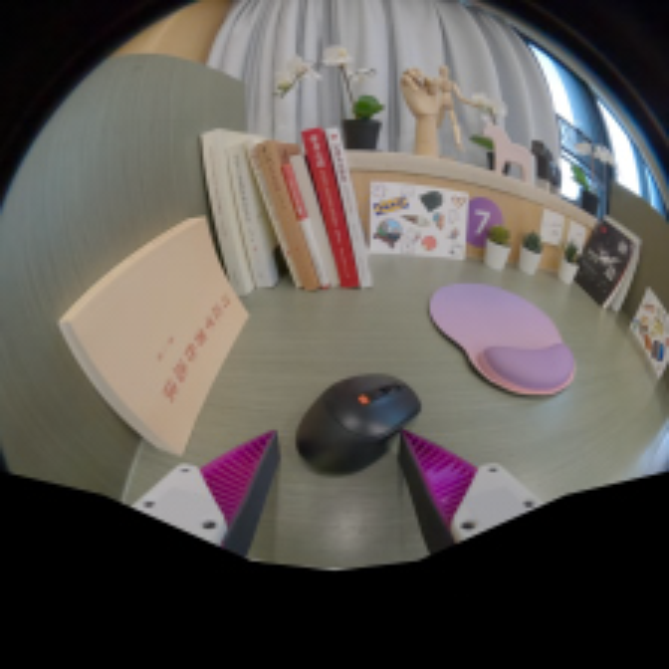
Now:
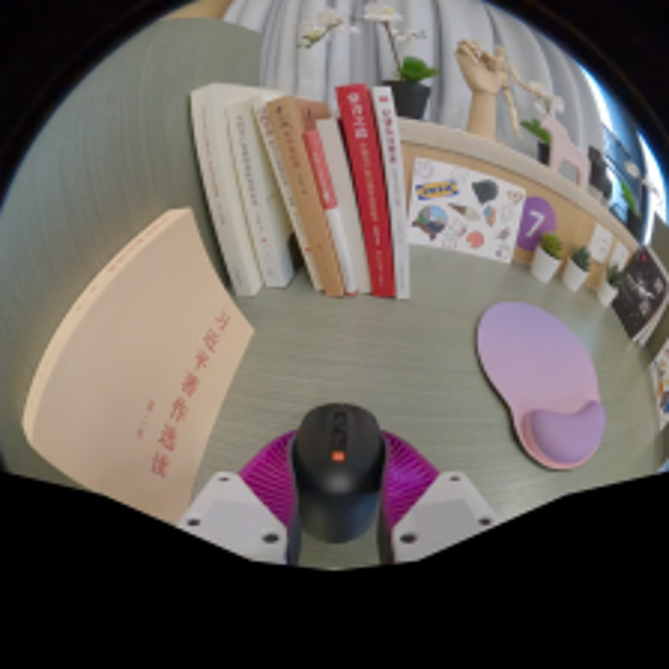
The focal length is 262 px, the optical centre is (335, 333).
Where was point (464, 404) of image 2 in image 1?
[421, 348]
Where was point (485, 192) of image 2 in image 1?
[432, 201]
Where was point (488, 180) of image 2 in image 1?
[433, 191]
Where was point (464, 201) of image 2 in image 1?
[414, 211]
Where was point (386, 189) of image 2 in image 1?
[341, 201]
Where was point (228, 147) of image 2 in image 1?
[229, 178]
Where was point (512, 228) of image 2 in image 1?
[460, 228]
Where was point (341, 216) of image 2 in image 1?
[311, 224]
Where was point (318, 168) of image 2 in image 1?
[292, 191]
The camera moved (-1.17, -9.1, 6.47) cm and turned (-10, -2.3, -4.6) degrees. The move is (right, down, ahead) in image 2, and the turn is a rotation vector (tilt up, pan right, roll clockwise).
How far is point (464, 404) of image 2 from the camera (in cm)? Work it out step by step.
Same point in image 1: (421, 348)
Lens distortion: too large to triangulate
Estimated depth ≈ 21.9 cm
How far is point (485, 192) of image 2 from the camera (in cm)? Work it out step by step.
Same point in image 1: (432, 201)
Lens distortion: too large to triangulate
Estimated depth ≈ 33.3 cm
